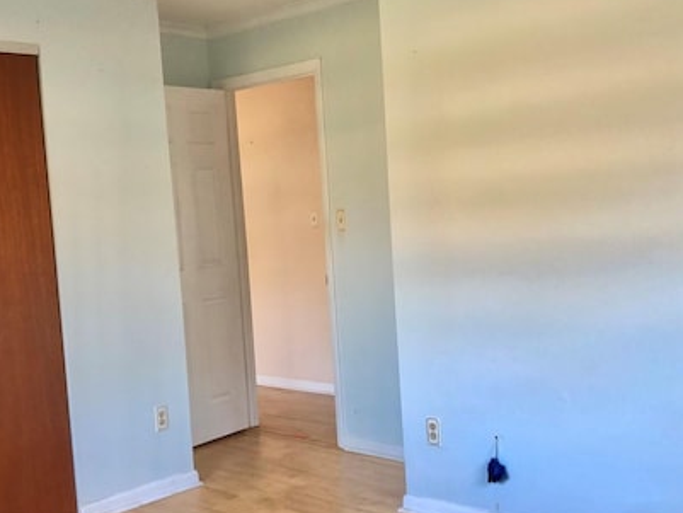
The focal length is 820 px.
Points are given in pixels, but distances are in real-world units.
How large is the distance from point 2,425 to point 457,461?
1.92 metres

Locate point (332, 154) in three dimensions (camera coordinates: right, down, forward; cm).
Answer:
(-5, -55, 449)

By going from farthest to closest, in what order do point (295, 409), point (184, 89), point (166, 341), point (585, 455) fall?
point (295, 409), point (184, 89), point (166, 341), point (585, 455)

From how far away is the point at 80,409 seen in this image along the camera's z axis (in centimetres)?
363

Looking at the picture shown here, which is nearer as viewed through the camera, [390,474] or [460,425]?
[460,425]

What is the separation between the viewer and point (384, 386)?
439 centimetres

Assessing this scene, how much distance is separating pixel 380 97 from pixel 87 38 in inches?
57.5

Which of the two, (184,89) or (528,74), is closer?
(528,74)

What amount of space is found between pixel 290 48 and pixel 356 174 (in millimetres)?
841

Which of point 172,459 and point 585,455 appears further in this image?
point 172,459

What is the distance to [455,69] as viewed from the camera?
10.7 feet

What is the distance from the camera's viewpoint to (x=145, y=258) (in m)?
3.89

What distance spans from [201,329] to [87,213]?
1.37 meters

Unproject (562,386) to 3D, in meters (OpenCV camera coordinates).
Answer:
(0.83, 0.49, 3.07)

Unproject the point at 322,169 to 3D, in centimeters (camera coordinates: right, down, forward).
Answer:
(-10, -48, 453)

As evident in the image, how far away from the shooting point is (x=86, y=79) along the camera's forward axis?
144 inches

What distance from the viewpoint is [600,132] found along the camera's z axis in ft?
9.50

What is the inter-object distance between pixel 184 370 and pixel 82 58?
156 centimetres

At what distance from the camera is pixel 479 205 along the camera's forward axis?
322cm

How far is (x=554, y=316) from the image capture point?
3.07 metres

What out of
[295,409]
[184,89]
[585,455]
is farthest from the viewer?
[295,409]

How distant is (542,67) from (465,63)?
32 cm

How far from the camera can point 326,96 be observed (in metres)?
4.48
